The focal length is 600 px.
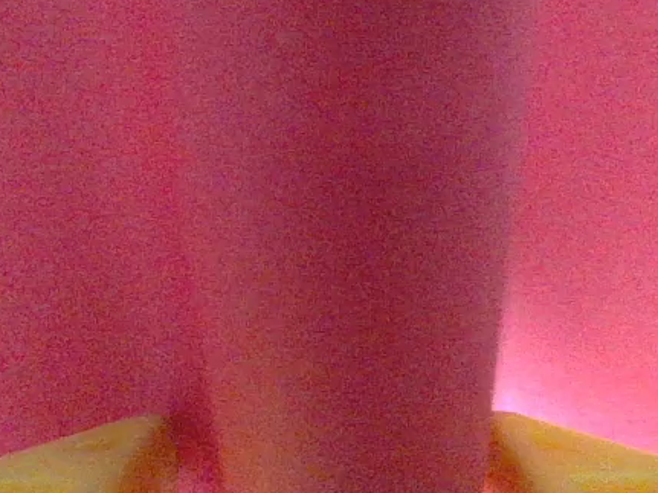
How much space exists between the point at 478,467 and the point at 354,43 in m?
0.065

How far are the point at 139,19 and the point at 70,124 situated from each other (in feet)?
0.058

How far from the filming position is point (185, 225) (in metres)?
0.082

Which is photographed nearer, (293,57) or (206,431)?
(293,57)

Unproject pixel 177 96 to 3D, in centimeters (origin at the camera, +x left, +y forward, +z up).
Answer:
(1.9, 7.6, 1.9)

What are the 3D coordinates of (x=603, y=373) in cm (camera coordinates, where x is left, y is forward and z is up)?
(-4.5, 10.1, -2.1)

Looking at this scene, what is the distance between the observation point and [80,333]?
0.090 m

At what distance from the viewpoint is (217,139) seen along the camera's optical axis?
7.6 cm

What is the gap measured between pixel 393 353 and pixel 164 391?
0.119 ft

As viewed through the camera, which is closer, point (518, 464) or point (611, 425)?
point (518, 464)

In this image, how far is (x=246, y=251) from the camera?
0.080m

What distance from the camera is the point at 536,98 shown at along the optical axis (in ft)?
0.271

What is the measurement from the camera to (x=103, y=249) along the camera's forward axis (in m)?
0.086

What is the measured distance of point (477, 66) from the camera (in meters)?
0.077

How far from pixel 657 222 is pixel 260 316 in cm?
6.1

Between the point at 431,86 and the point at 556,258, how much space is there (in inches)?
1.37

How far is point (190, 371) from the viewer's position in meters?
0.091

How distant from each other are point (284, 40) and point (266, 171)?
16 mm

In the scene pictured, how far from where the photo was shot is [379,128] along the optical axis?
7.6 cm

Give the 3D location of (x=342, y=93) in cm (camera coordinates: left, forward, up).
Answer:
(-0.2, 7.4, 1.9)
